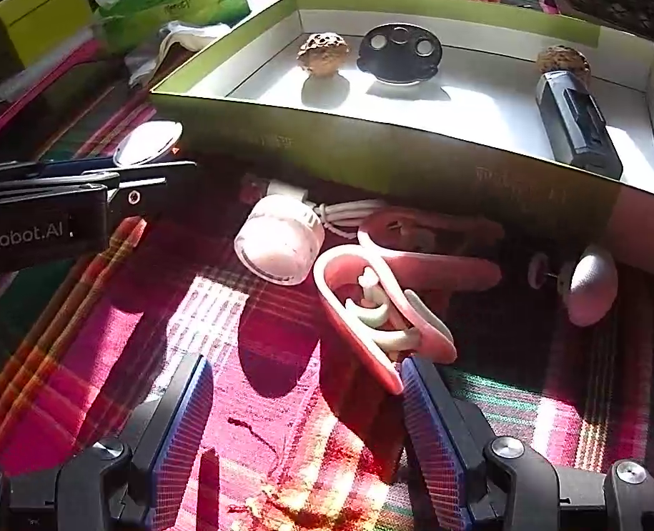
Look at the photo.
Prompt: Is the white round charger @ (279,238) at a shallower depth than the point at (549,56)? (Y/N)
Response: Y

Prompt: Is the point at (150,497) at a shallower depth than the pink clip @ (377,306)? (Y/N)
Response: Y

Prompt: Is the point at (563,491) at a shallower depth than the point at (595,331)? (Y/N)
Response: Y

